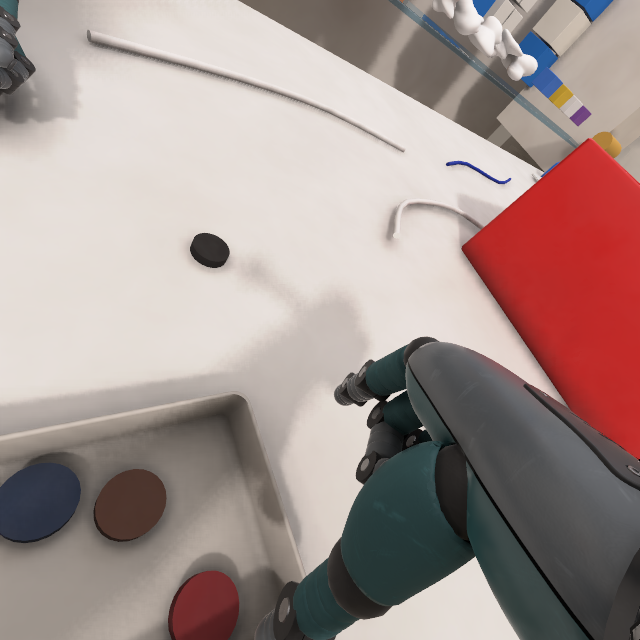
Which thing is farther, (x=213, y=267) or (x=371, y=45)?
(x=371, y=45)

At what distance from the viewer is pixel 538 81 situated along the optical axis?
1532 mm

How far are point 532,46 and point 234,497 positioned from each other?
9.294 feet

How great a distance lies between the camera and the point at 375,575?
9.5cm

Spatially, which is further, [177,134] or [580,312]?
[580,312]

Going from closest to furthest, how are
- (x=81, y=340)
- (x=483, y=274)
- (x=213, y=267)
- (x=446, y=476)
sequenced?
(x=446, y=476) → (x=81, y=340) → (x=213, y=267) → (x=483, y=274)

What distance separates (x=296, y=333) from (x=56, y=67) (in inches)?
14.17

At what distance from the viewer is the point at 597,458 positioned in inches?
2.93

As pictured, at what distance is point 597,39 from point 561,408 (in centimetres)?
286.8

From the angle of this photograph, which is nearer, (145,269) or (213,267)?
(145,269)

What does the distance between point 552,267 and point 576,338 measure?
11.3cm

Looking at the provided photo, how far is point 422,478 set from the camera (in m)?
0.089

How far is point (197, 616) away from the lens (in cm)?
18.2

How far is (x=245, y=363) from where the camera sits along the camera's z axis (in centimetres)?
29.3

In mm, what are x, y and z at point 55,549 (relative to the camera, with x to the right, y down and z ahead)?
(-127, 111, 175)

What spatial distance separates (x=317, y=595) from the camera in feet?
0.372

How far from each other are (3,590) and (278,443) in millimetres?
157

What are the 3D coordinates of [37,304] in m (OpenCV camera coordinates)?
(-0.182, -0.010, 0.234)

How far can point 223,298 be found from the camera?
31.7 cm

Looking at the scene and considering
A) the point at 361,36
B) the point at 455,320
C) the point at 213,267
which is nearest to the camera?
the point at 213,267

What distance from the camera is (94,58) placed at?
0.404m

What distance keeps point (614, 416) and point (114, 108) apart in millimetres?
735

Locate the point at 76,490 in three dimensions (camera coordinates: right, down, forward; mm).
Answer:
(-123, 86, 183)
